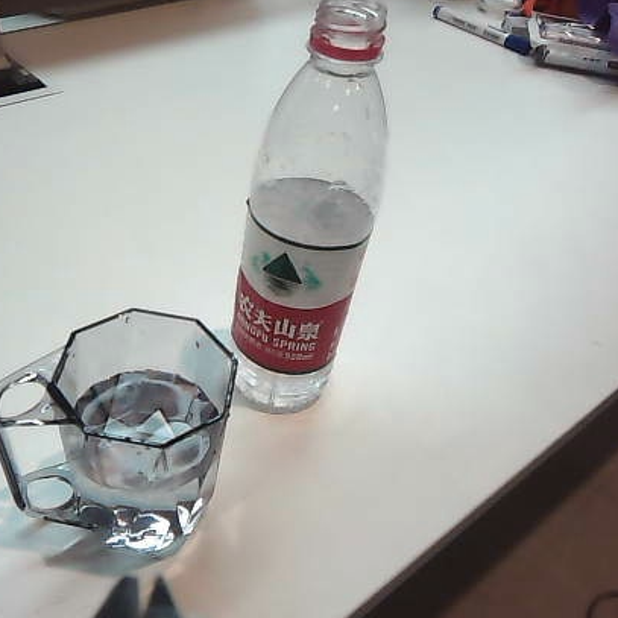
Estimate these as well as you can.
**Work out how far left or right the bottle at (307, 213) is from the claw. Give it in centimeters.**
5.2 centimeters to the right

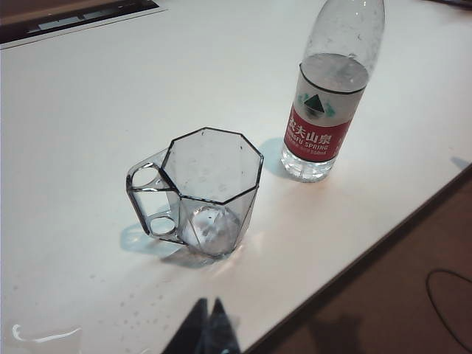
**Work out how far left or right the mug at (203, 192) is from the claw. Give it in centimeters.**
3.0 centimeters to the left

